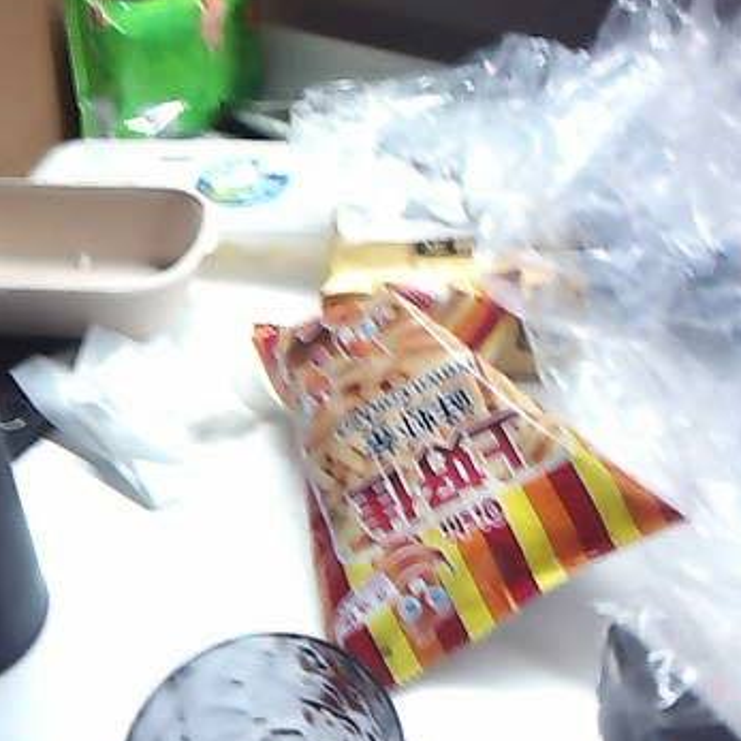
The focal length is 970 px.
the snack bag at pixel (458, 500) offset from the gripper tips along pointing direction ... 0.215 m.
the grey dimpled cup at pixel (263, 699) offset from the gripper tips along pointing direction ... 0.121 m.
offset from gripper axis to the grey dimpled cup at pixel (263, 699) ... Left 0.010 m, then down 0.192 m.
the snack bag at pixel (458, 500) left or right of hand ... Right.
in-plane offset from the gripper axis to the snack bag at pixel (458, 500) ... Right 0.061 m, then down 0.202 m.
